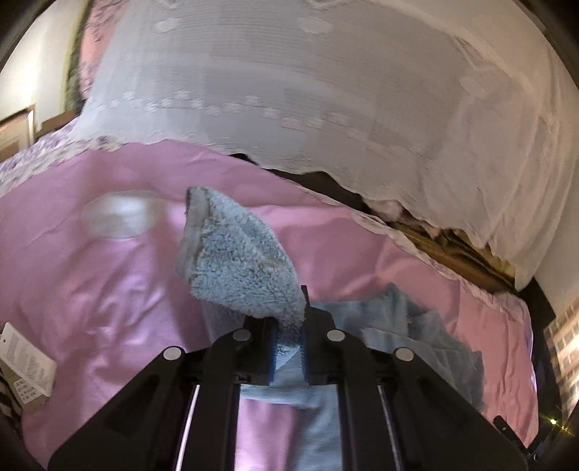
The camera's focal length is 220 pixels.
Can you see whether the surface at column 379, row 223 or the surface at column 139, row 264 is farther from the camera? It's the surface at column 379, row 223.
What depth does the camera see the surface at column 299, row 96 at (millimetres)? 474 millimeters or so.
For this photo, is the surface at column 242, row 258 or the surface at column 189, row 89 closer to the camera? The surface at column 242, row 258 is the nearer one.
